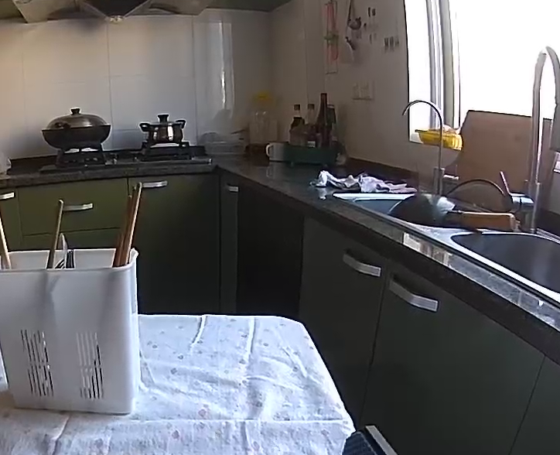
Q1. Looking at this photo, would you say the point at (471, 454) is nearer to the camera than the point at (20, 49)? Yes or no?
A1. Yes

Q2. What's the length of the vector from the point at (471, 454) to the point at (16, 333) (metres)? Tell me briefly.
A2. roughly 0.66m

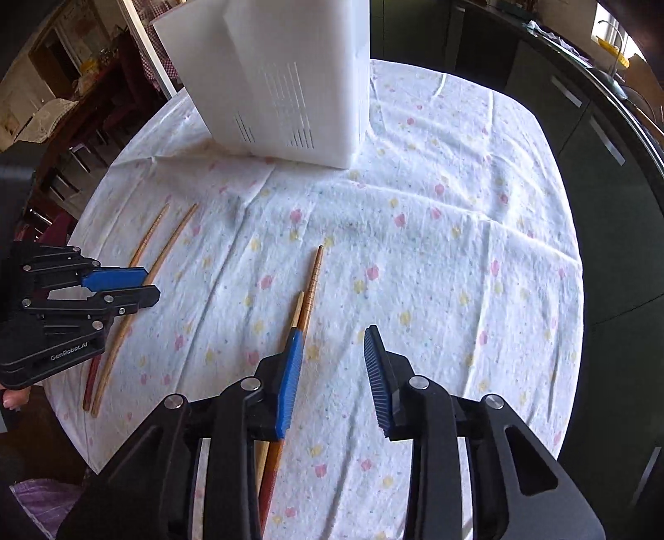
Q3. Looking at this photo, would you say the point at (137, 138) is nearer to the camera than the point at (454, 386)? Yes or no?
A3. No

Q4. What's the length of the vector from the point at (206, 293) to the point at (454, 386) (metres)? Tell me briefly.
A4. roughly 0.18m

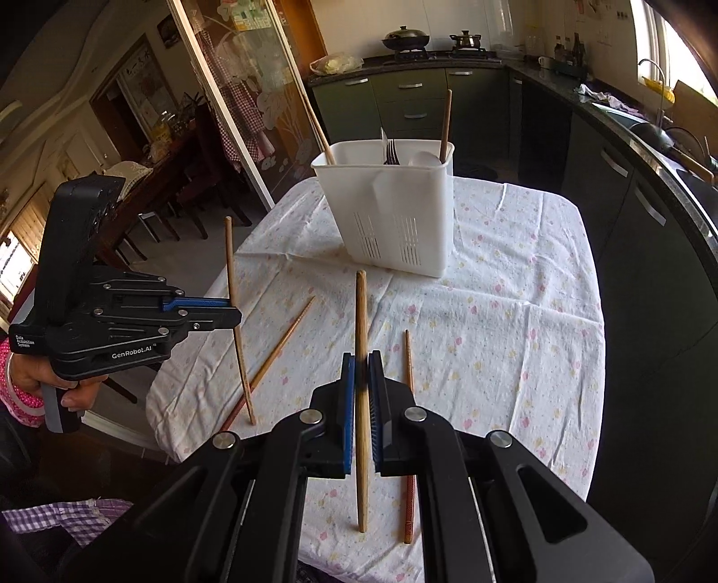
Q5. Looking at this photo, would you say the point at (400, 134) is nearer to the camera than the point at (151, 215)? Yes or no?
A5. Yes

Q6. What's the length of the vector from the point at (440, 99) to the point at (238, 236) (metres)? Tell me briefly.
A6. roughly 1.69m

